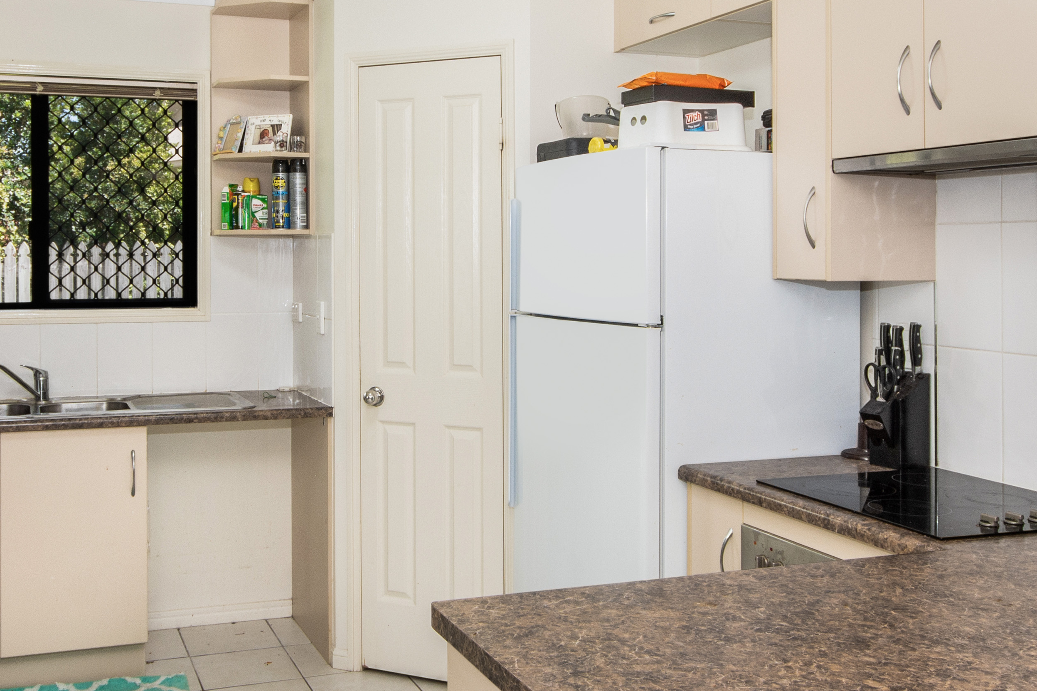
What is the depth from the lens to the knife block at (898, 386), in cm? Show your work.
Edge pixels: (894, 324), (894, 467)
True size across the view ≈ 36.4 cm
Size in pixels = 467 - 324 = 143 px
Focal length ≈ 1110 px
Depth = focal length * true size / size in pixels = 1110 * 36.4 / 143 = 282.5 cm
